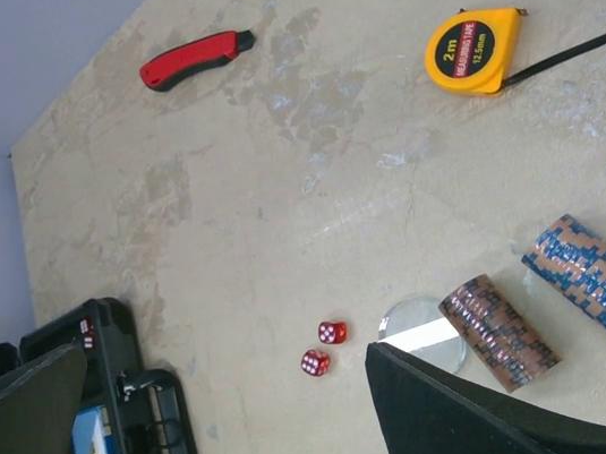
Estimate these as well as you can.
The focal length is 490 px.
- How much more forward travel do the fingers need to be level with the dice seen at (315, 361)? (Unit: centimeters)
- 15cm
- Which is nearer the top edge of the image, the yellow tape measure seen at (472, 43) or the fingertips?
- the yellow tape measure seen at (472, 43)
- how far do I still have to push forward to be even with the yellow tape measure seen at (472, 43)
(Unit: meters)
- 0.25m
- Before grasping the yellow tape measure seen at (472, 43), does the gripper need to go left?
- no
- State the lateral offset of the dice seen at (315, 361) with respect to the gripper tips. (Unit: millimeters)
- 74mm to the right
